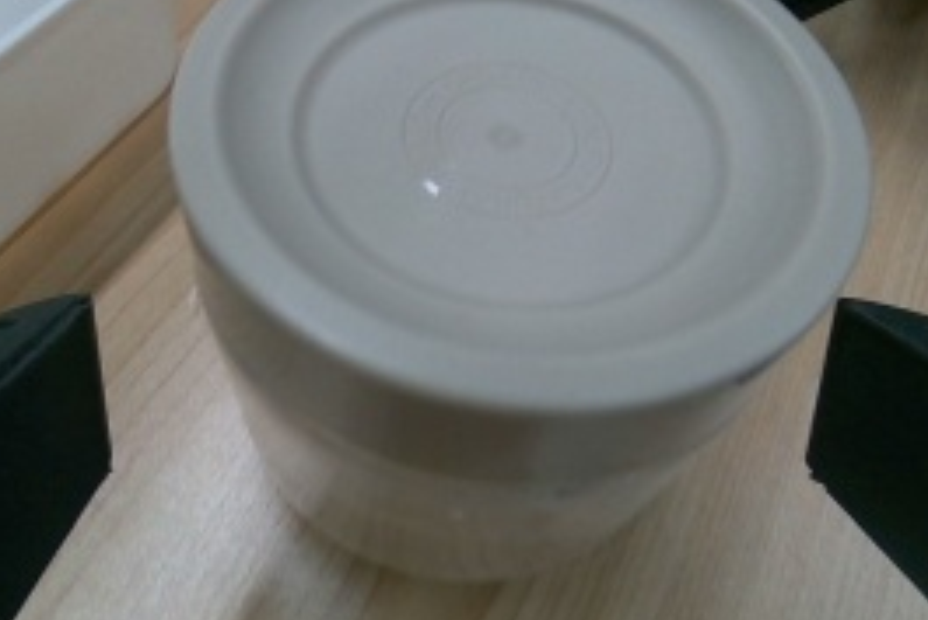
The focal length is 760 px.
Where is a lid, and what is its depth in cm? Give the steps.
Location: (520, 141)
Endpoints: (173, 157), (866, 157)
Size in pixels = 866 - 173 = 693 px
True size ≈ 7.6 cm
Depth = focal length * true size / size in pixels = 760 * 7.6 / 693 = 8.3 cm
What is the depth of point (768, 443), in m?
0.157
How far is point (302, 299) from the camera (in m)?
0.072
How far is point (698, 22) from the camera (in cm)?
9.9
